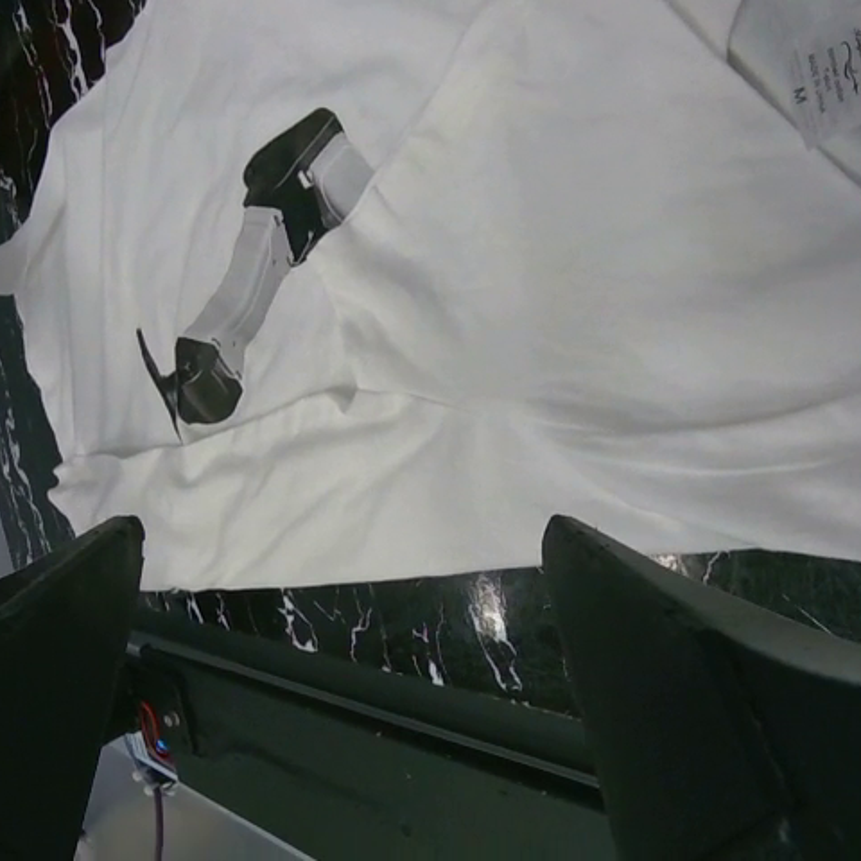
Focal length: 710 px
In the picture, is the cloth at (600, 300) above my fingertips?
yes
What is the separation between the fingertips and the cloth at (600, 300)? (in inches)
6.4 inches
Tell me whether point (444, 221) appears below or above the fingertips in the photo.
above
